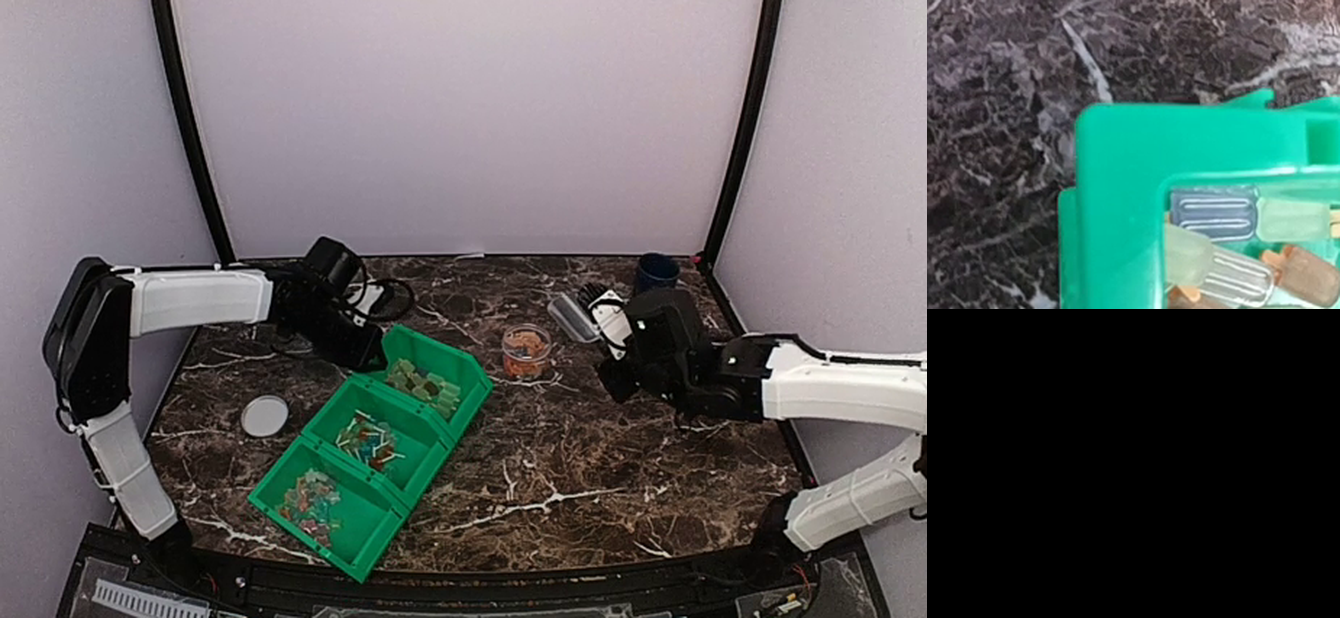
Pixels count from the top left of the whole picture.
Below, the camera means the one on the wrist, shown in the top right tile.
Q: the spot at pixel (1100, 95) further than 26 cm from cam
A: Nope
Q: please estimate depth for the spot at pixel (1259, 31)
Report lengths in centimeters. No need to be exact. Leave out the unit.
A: 19
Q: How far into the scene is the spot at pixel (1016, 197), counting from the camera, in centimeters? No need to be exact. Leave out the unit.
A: 16
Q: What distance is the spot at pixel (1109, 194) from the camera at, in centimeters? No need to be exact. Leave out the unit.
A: 6
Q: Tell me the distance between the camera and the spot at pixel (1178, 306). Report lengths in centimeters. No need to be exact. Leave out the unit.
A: 14
